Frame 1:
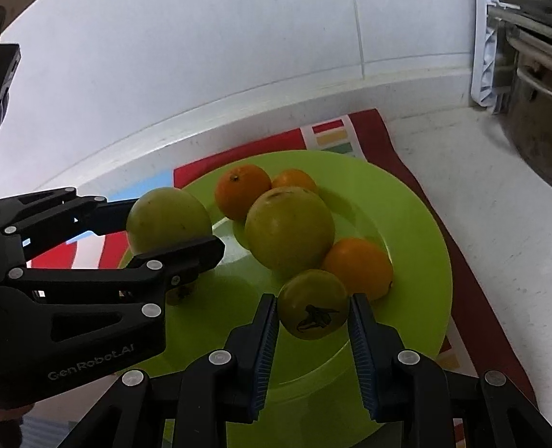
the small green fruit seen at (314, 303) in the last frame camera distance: 106 millimetres
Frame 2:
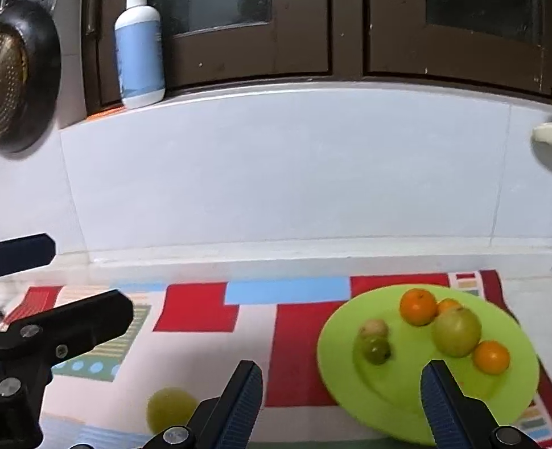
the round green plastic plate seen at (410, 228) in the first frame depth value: 160 millimetres
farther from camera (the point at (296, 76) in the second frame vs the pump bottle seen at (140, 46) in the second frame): the point at (296, 76) in the second frame
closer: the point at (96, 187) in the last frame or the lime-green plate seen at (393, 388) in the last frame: the lime-green plate seen at (393, 388) in the last frame
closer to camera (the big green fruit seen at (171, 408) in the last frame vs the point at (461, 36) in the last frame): the big green fruit seen at (171, 408) in the last frame
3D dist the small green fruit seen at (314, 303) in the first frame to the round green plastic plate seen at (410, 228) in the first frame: 88 millimetres
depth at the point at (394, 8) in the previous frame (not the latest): 201 millimetres
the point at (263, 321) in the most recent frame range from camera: 390 millimetres
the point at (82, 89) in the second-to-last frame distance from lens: 218 millimetres
